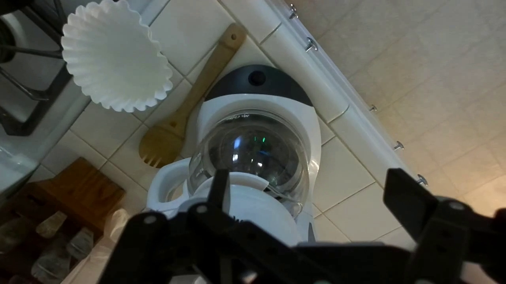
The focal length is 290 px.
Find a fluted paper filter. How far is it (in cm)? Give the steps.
Location: (116, 58)
Edges: (74, 80), (151, 35)
Apparent span = √((151 − 74)² + (80 − 35)²) = 89 px
True span ≈ 11.1 cm
Depth = focal length × true span ÷ apparent span = 290 × 11.1 ÷ 89 = 36.2 cm
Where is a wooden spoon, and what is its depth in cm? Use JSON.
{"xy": [191, 98], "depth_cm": 44.6}
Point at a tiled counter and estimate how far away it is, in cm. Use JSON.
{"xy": [348, 173], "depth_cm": 48.7}
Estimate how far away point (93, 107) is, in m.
0.477
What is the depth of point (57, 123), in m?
0.496
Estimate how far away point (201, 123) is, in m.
0.423
